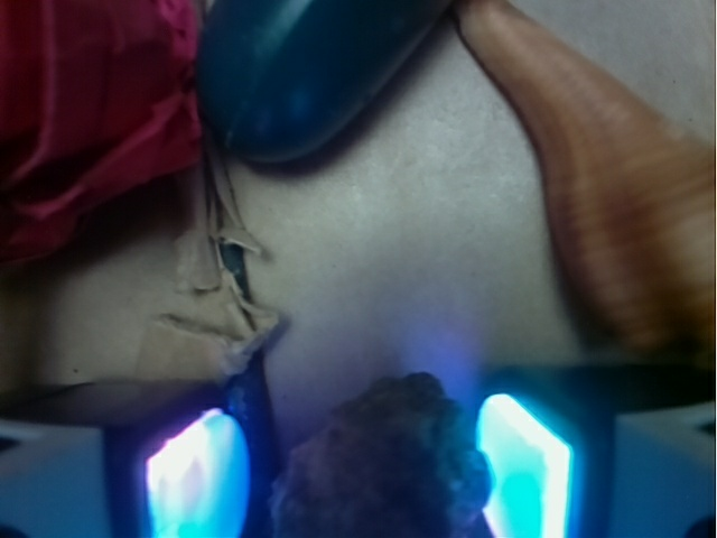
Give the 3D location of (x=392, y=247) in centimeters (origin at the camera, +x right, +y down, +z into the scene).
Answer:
(0.8, -0.4, 6.1)

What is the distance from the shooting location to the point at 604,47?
0.058 m

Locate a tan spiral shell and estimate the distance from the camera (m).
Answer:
(605, 213), 0.049 m

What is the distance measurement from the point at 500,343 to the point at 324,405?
0.104ft

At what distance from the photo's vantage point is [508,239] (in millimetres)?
61

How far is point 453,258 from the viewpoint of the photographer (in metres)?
0.061

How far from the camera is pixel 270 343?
0.062m

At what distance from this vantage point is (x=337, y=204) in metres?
0.060

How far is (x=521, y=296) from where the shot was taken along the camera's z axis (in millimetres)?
61

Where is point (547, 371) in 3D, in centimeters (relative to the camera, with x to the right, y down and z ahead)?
(3.6, 1.7, 6.2)

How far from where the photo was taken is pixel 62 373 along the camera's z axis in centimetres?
6.2

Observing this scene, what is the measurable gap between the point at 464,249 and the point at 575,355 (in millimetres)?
27

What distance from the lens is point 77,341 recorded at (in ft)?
0.202

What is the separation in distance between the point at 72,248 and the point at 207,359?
0.030 metres

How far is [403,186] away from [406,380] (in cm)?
3.2

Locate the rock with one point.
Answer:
(385,465)
